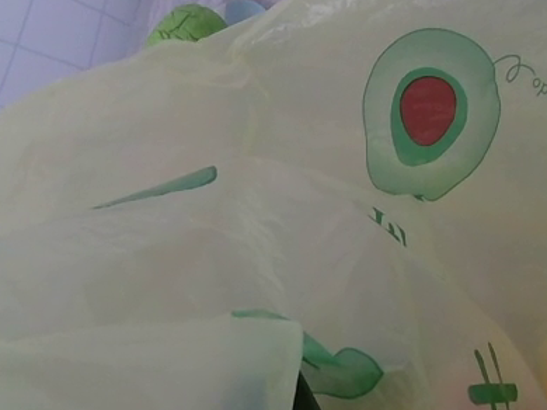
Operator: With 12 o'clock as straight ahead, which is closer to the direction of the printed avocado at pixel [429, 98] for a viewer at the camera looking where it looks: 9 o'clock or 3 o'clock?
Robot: 3 o'clock
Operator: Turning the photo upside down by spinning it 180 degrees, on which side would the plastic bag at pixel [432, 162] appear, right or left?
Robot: left
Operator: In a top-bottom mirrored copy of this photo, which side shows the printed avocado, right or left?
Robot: right
